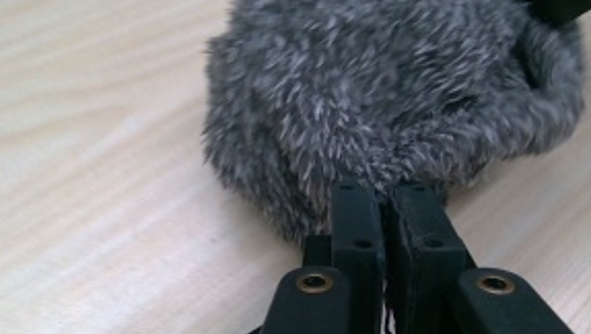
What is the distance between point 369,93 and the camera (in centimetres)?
11.4

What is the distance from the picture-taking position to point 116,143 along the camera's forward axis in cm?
17.2

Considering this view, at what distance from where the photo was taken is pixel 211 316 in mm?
133

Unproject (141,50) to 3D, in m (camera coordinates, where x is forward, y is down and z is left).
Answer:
(0.202, -0.050, 0.065)

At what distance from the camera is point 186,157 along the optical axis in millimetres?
168

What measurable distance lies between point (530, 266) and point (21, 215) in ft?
0.556

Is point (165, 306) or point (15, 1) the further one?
point (15, 1)

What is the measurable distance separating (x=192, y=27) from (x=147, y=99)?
0.047 m

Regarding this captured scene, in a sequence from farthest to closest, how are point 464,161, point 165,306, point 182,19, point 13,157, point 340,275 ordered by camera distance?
point 182,19 → point 13,157 → point 165,306 → point 464,161 → point 340,275

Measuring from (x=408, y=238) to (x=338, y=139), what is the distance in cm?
3.1

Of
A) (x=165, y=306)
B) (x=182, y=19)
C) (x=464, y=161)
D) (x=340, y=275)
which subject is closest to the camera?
(x=340, y=275)

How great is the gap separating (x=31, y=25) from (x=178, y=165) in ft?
0.345

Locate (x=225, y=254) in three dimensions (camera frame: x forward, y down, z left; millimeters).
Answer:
(145, 28, 22)

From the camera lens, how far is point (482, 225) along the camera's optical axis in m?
0.151

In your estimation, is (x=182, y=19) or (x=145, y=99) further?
(x=182, y=19)

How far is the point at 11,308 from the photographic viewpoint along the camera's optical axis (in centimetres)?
13.6

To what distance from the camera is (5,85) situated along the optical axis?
0.188 m

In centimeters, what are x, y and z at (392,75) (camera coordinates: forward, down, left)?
(12.0, -2.5, -2.6)

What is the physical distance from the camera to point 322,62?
118 mm

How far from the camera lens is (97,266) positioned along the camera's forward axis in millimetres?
143

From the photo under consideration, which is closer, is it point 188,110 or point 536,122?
point 536,122

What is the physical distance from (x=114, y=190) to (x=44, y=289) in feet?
0.123
